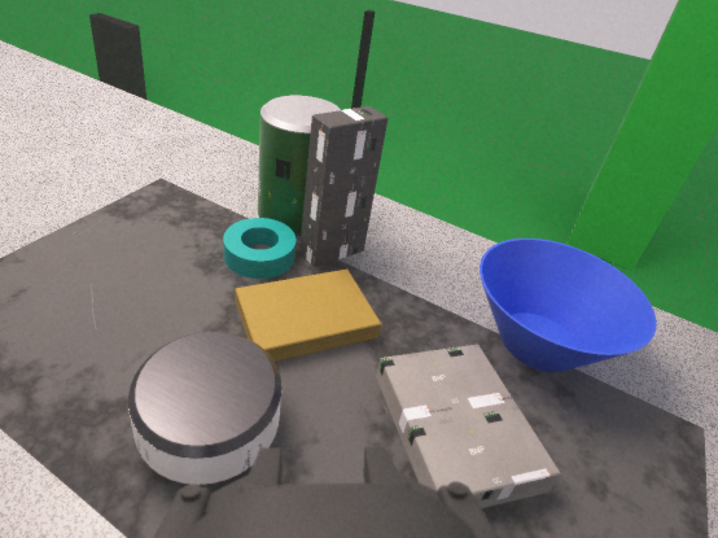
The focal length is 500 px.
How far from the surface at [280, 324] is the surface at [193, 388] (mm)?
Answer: 86
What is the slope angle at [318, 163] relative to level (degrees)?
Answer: 90
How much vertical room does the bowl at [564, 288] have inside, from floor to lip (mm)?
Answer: 52
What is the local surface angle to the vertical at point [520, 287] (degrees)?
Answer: 30
